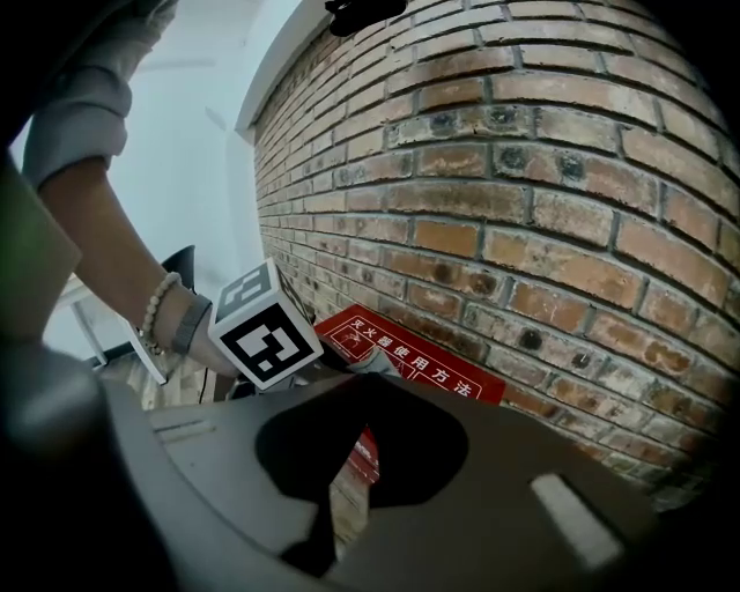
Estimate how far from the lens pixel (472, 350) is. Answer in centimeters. 28.0
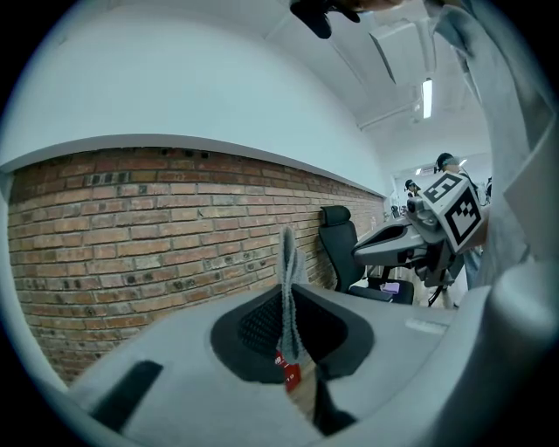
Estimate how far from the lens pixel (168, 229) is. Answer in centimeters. 44.5
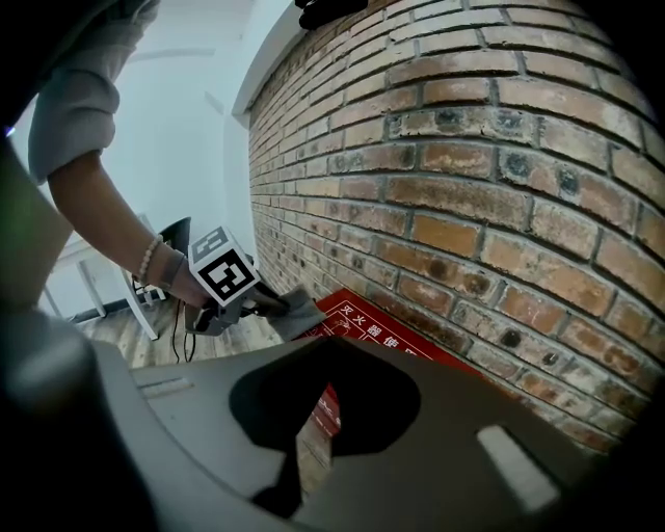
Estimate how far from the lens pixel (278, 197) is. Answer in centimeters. 68.5
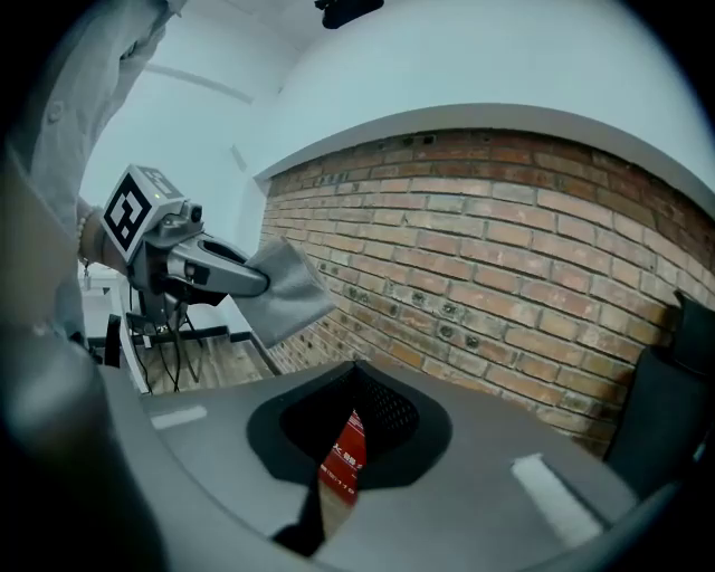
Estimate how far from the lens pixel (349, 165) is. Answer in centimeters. 65.9
